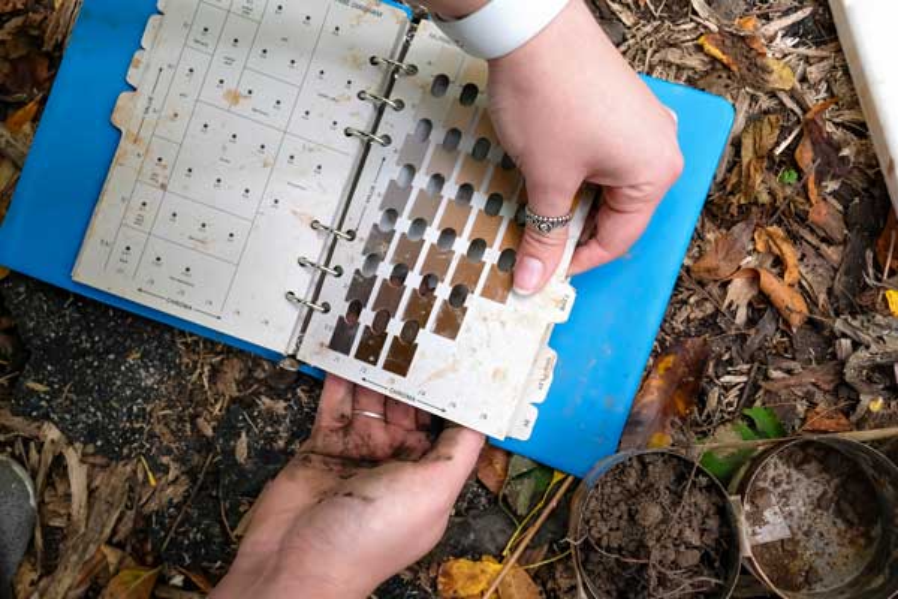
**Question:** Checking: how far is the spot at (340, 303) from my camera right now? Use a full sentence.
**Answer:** The camera sees the spot at (340, 303) at a depth of 637 millimetres.

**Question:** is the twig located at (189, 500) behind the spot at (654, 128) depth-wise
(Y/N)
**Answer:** Y.

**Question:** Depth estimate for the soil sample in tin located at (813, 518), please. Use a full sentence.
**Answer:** The distance between the lens and the soil sample in tin located at (813, 518) is 640 millimetres.

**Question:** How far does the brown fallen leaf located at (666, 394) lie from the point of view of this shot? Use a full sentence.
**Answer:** The z-distance from the camera to the brown fallen leaf located at (666, 394) is 662 millimetres.

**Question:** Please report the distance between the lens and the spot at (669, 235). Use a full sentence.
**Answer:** The camera is separated from the spot at (669, 235) by 645 millimetres.

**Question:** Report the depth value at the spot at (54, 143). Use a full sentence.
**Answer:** The camera depth at the spot at (54, 143) is 677 millimetres.

